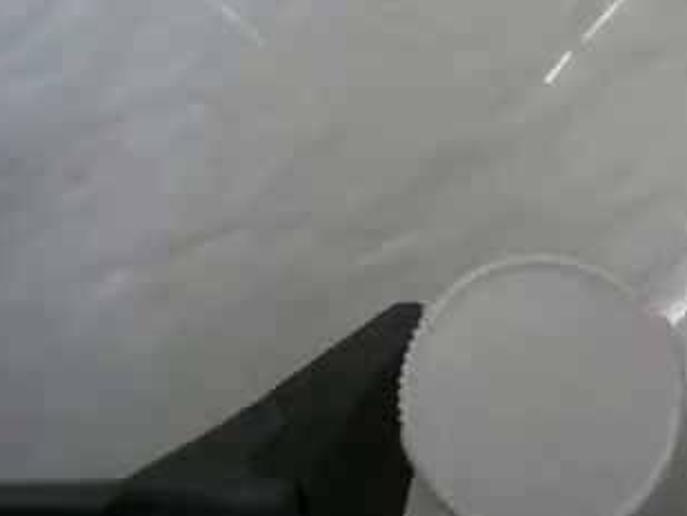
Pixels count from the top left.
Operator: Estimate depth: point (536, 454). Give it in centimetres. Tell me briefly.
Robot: Close to 7.0 centimetres.
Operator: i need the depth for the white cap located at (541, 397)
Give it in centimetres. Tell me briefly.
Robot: I'd estimate 7.1 centimetres.
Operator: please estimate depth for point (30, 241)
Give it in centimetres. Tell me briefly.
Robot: I'd estimate 15.3 centimetres.
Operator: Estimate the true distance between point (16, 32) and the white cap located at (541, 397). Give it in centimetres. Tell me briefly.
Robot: 13.6 centimetres or so.
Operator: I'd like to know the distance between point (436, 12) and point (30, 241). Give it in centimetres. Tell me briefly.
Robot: Roughly 9.0 centimetres.
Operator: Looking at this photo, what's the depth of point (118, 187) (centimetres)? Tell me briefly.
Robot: The depth is 15.0 centimetres.
